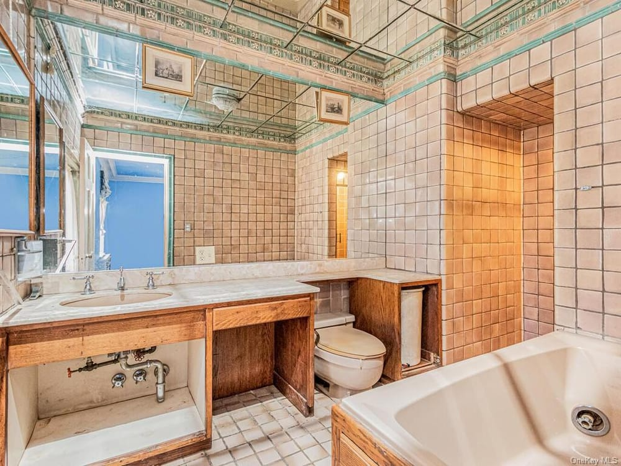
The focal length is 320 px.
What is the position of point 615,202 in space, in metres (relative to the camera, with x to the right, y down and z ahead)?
(1.39, -0.14, 1.45)

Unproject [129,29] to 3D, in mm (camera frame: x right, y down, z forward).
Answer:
(-954, -1072, 1674)

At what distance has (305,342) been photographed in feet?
5.66

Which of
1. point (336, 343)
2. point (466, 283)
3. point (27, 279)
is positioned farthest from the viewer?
point (466, 283)

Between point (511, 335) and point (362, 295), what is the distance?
1242mm

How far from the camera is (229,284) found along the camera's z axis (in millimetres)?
1796

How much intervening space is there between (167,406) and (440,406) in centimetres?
137

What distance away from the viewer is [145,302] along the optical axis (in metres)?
1.33

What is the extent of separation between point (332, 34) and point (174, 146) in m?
1.28

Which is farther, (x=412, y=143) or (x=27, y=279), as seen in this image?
(x=412, y=143)

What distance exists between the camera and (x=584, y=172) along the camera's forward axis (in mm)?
1550

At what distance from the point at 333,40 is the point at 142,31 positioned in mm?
1218

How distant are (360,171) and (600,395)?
1.93 metres

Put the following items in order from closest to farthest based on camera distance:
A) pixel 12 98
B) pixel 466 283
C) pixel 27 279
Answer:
pixel 12 98 → pixel 27 279 → pixel 466 283

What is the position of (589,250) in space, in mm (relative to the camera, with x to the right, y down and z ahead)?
(1347, 85, 1533)

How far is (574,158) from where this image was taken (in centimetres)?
159

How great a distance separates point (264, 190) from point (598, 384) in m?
1.87

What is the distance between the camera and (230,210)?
1955mm

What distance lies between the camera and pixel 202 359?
1.46m

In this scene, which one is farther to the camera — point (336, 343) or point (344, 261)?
point (344, 261)

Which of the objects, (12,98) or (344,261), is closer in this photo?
(12,98)

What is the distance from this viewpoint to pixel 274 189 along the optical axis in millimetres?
2127

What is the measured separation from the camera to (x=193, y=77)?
1.82 m
